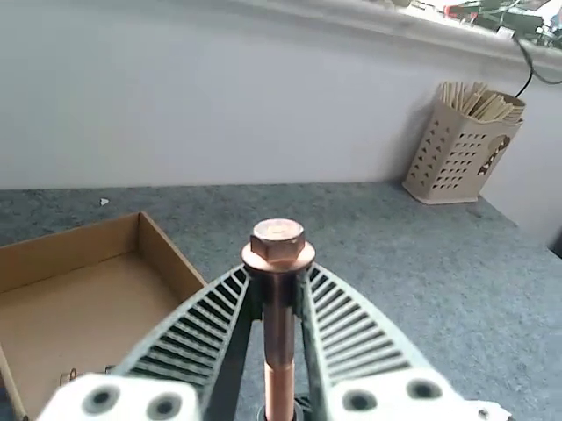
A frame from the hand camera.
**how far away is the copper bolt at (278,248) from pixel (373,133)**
567 mm

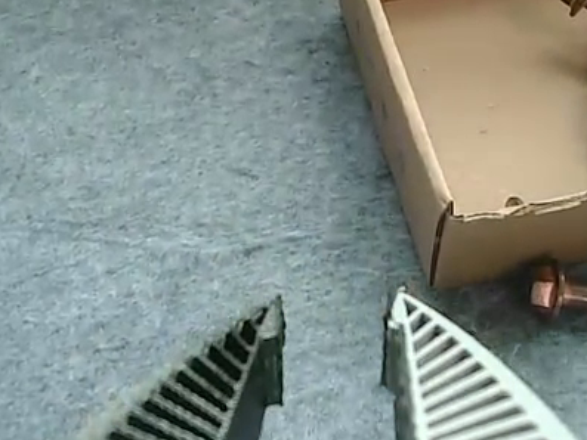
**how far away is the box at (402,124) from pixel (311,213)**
56 mm

